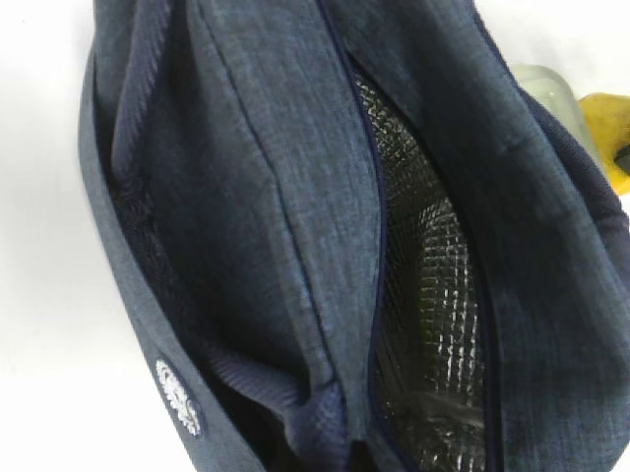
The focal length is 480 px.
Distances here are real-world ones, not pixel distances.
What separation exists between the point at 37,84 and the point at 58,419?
0.187m

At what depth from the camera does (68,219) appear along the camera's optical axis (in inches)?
10.79

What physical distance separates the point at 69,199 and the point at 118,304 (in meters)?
0.066

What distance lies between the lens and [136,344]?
0.887ft

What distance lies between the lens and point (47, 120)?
281mm

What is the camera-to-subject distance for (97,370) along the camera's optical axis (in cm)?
26.3

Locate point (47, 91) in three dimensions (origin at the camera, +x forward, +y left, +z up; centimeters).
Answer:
(28.4, 15.6, 7.5)

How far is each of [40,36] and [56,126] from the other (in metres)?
0.056

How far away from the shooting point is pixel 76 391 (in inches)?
10.18

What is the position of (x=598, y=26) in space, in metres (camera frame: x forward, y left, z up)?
(0.418, -0.242, 0.167)

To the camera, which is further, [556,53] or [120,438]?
[556,53]

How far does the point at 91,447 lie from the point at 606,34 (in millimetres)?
489

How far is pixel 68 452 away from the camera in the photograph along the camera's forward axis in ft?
0.826

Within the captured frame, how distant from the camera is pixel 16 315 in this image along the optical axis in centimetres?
25.8

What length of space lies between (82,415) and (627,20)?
0.516 m

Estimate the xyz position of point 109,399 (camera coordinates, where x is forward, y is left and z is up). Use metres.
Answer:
(0.262, 0.110, -0.096)

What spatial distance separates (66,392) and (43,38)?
20.3 centimetres

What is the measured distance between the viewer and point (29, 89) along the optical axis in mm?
282

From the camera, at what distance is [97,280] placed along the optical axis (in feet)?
0.893

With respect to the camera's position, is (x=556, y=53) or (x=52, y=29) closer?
(x=52, y=29)

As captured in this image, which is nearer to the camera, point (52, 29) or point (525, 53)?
point (52, 29)
